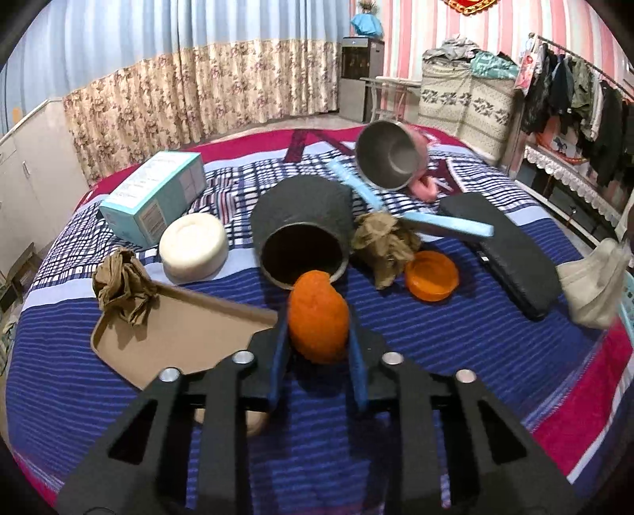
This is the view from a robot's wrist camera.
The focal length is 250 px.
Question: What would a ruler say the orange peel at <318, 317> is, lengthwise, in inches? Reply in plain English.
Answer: The length of the orange peel at <318, 317> is about 1.7 in.

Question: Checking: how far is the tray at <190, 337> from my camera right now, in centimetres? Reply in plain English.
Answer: The tray at <190, 337> has a depth from the camera of 13.6 cm.

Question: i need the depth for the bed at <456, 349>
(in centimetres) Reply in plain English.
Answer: The range from the camera to the bed at <456, 349> is 12.9 cm.

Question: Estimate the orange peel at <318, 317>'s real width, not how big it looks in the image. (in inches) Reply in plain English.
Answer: The orange peel at <318, 317> is approximately 1.1 in in width.

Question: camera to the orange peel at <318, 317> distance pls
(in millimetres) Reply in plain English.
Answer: Along the camera's viewing axis, the orange peel at <318, 317> is 97 mm out.

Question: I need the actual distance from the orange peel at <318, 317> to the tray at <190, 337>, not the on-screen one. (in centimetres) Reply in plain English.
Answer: As the crow flies, the orange peel at <318, 317> to the tray at <190, 337> is 9.5 cm.

